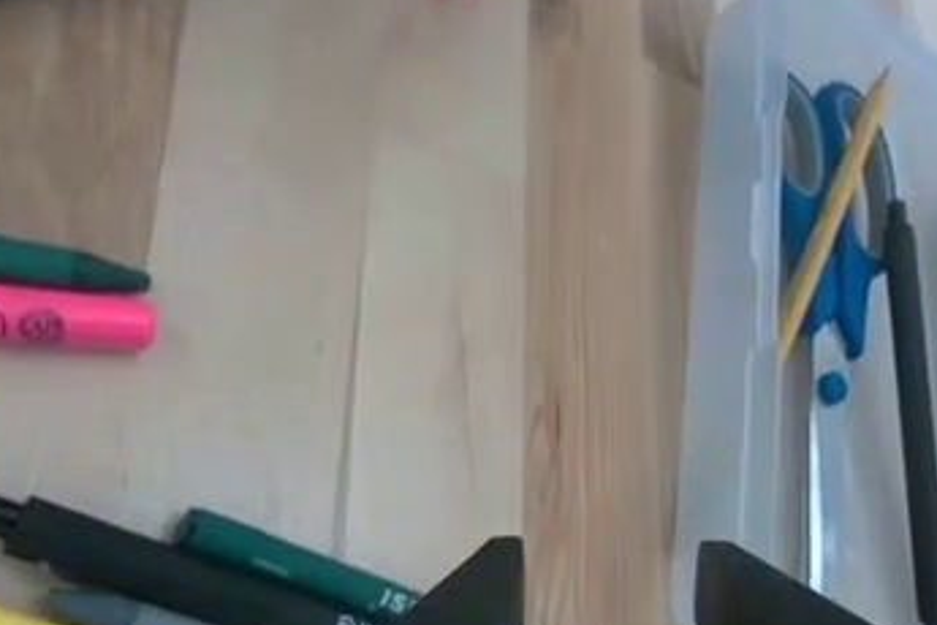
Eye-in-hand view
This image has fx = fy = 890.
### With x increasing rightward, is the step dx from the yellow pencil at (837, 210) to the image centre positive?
no

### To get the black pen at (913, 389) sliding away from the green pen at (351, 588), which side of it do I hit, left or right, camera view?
left

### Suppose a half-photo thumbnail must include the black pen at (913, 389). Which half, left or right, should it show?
right

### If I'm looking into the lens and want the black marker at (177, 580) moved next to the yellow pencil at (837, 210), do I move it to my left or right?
left

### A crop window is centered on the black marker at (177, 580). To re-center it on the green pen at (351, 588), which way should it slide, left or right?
right

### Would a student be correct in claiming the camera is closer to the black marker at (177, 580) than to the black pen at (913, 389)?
yes

